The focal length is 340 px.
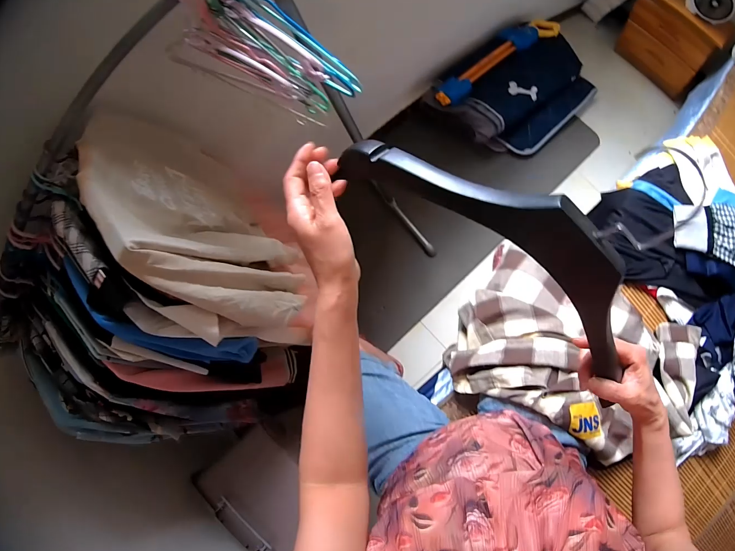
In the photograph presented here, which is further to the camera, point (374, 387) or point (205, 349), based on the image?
point (374, 387)

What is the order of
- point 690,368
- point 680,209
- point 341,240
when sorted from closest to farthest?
point 341,240 → point 690,368 → point 680,209

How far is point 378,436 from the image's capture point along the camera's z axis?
50.0 cm

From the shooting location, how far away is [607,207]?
1.825ft

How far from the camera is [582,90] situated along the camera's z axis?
0.982 meters

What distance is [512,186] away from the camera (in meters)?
1.115

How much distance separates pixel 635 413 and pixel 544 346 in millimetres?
211

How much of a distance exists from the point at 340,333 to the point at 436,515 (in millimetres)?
196

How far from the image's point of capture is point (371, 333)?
1.062 m

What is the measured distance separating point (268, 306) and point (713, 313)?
2.696ft

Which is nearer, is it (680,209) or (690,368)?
(690,368)

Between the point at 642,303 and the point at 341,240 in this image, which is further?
the point at 642,303

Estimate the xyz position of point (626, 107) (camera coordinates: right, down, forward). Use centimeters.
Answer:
(99.3, -70.6, 93.8)

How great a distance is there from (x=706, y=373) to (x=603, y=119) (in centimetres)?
105.7

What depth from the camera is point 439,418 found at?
0.530 meters

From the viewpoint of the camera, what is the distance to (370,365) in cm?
61.1

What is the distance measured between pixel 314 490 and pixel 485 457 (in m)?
0.196

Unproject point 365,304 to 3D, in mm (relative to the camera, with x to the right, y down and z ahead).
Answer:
(-6, 91, 1076)

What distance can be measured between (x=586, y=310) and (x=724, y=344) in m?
0.557

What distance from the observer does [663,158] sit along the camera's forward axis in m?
0.497

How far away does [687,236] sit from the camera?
1.403ft

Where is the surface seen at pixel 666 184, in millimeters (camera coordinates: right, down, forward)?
(604, -202, 479)

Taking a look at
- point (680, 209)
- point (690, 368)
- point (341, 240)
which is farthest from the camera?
point (680, 209)
